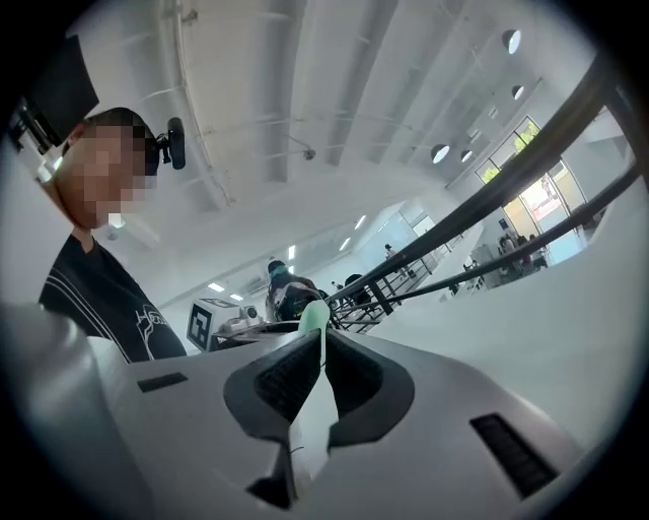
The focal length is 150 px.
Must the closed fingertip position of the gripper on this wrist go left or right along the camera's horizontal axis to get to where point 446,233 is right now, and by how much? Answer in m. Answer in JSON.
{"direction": "right", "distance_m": 0.513}

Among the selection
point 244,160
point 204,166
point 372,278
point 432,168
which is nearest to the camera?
point 372,278

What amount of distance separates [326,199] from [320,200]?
15.7cm

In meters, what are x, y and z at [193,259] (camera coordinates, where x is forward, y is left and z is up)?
(2.713, 2.845, -0.035)

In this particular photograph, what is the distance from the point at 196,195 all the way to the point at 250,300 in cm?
665.5

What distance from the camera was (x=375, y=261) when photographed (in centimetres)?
772.4

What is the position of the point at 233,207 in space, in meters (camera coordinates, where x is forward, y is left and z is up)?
(3.229, 2.161, 1.190)

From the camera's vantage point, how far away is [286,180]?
143.96 inches

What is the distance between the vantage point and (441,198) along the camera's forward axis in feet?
19.907

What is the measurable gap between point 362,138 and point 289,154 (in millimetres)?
2428

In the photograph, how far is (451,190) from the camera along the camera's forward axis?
622.5 cm

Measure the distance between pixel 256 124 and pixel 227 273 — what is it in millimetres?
3043

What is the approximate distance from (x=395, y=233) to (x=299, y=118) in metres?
6.416

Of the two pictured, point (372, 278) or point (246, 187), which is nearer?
point (372, 278)

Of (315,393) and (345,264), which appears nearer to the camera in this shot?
(315,393)

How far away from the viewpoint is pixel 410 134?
13.534ft

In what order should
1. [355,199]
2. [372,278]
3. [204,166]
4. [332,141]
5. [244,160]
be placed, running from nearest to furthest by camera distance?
[372,278] < [204,166] < [244,160] < [332,141] < [355,199]

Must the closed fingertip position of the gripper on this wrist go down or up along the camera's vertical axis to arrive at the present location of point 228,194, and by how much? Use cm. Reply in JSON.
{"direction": "up", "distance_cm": 142.4}

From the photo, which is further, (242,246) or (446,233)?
(242,246)

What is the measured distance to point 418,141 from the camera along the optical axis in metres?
4.583

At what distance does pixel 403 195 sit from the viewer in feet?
16.806

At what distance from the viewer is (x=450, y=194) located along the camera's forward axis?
620.8cm

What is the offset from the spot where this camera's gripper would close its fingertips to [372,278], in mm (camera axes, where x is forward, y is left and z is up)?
(1084, -390, -115)

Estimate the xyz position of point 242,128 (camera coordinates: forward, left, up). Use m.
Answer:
(2.077, 1.480, 2.336)

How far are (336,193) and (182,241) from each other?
4.127 meters

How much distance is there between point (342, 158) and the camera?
13.762 feet

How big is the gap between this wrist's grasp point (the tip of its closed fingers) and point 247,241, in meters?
3.577
